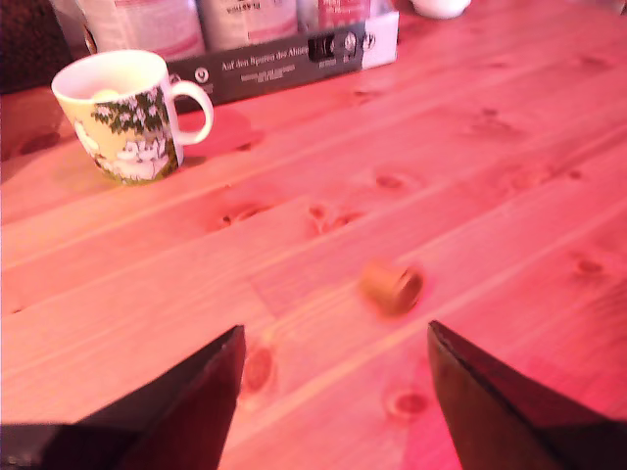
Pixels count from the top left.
> Is the brown coffee capsule small enough across to fit a 2 cm opening? (Y/N)
N
> Would you mind estimating how wide the cup is? Use centimetres.
9.3 cm
> The brown coffee capsule at (392,286) and the cup at (122,116): distance? Use centimetres.
22.3 cm
